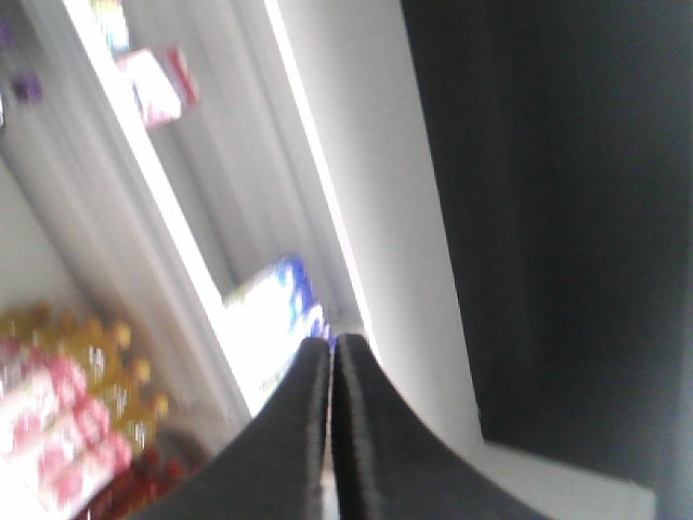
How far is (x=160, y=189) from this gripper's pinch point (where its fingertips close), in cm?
60.0

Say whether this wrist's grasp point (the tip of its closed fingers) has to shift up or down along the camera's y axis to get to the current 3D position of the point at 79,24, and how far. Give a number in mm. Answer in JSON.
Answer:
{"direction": "up", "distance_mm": 264}

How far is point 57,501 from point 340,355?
25.29 inches

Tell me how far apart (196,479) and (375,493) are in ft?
0.07

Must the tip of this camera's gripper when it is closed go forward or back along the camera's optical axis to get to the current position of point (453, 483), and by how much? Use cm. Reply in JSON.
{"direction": "back", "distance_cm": 5.5}

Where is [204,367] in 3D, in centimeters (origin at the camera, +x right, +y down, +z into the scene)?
(-18.7, 19.1, 78.5)

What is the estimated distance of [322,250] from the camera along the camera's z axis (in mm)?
1059

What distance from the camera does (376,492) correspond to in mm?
63

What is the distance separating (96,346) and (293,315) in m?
0.33

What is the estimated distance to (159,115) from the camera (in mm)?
848

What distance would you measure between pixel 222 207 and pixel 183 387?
41.0 centimetres

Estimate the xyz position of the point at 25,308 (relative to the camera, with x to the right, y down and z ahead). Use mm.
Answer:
(-525, 122, 926)

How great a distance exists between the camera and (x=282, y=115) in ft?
3.18

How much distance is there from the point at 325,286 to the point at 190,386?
1.153 feet

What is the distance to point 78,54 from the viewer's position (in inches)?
24.36

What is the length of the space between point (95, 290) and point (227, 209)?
32.0cm

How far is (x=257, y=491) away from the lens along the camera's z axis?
0.206ft

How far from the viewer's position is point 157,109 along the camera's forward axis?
84.3 cm

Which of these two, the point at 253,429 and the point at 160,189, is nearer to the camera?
the point at 253,429

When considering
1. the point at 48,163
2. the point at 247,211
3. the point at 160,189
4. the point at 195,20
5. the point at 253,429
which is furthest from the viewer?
the point at 247,211

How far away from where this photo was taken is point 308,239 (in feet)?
3.47

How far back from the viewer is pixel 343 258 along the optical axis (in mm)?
1026

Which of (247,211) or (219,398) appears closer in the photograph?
(219,398)

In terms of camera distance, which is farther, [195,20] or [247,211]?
[247,211]

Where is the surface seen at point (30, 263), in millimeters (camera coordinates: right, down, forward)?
(-527, 47, 946)

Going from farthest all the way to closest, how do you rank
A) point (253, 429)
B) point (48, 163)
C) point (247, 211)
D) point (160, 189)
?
1. point (247, 211)
2. point (48, 163)
3. point (160, 189)
4. point (253, 429)

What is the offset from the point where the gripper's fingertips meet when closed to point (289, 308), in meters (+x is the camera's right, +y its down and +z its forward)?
(-0.078, 0.099, 0.848)
